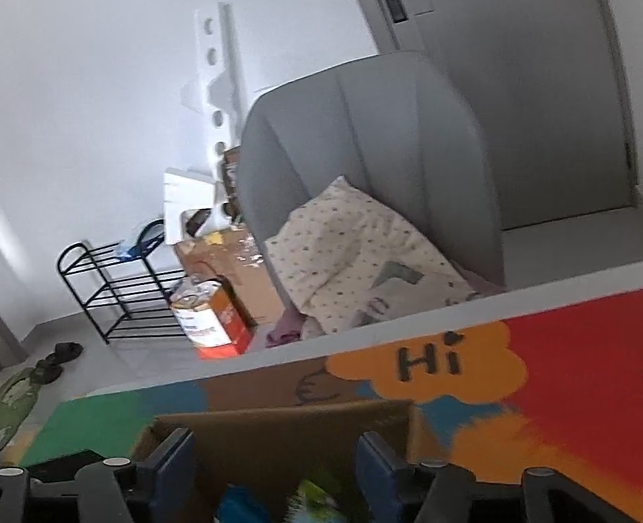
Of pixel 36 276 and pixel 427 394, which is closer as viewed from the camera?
pixel 427 394

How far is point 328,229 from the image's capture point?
865 mm

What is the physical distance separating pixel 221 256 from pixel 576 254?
1.29m

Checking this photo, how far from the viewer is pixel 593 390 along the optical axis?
29.2cm

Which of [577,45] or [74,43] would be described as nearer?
[577,45]

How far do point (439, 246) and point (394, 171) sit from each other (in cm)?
16.5

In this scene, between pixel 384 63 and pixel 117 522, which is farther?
pixel 384 63

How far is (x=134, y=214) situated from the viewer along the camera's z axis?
6.920ft

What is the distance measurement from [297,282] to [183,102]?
1203 mm

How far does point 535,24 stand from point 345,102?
104.9 centimetres

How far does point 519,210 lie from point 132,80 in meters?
1.61

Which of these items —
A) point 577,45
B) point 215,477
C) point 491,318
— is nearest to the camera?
point 215,477

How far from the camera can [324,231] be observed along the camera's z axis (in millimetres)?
863

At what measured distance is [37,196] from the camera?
84.26 inches

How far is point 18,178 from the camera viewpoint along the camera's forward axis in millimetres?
2095

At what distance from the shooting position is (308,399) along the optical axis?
1.272 ft

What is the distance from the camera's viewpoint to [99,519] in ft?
0.21

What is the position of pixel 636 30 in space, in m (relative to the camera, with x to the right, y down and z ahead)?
(1.027, -0.775, 1.229)

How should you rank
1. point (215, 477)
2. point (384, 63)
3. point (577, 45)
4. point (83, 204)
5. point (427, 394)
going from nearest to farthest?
point (215, 477), point (427, 394), point (384, 63), point (577, 45), point (83, 204)

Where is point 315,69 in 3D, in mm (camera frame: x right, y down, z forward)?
(-10, -700, 1699)

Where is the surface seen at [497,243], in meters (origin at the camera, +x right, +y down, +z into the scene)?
(0.312, -0.037, 0.838)

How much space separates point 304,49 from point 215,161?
529mm

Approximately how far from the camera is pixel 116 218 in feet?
7.01
